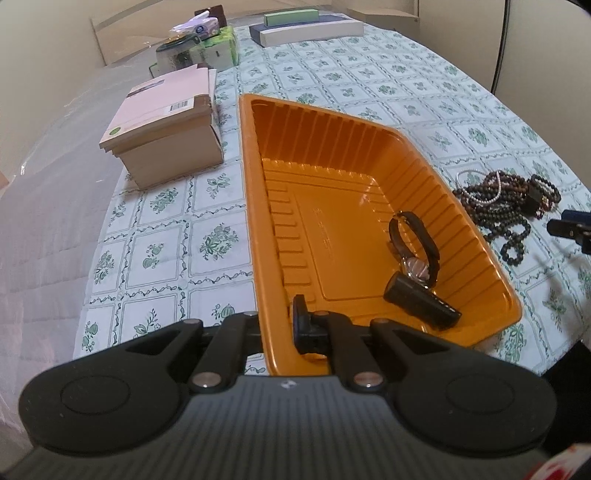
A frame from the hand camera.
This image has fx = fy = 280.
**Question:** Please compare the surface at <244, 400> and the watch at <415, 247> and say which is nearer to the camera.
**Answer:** surface at <244, 400>

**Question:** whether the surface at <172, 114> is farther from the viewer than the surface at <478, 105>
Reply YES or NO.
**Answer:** NO

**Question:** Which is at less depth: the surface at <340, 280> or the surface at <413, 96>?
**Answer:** surface at <340, 280>

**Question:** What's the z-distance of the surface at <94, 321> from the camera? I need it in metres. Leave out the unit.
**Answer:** 0.264

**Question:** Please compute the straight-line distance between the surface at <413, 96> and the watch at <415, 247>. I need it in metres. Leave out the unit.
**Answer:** 0.388

